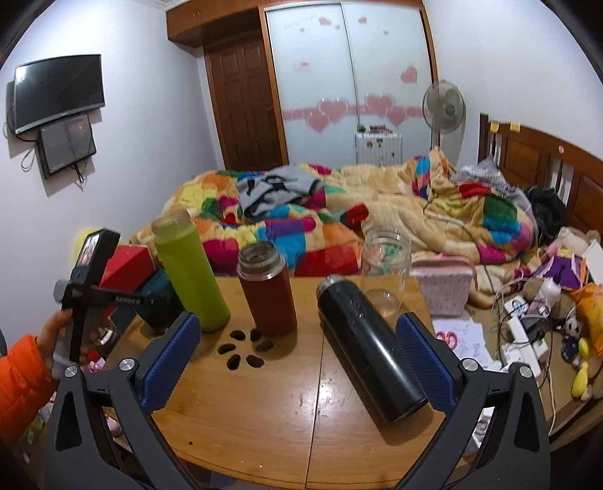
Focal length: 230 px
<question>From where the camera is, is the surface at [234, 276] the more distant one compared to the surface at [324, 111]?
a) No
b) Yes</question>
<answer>a</answer>
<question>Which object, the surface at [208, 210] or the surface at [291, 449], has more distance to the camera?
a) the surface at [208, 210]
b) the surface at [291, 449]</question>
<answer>a</answer>
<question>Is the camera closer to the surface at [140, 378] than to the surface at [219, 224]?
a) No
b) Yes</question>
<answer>b</answer>
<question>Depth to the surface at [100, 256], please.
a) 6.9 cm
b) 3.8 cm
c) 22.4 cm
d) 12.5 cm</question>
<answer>c</answer>
